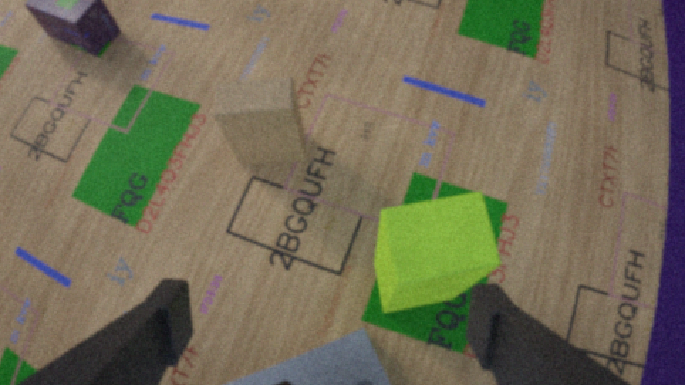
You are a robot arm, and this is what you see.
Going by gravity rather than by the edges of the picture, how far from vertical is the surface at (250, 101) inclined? 90°
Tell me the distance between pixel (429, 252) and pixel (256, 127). 0.123 metres
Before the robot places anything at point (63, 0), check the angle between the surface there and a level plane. 0°
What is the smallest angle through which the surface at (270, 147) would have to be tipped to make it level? 90°
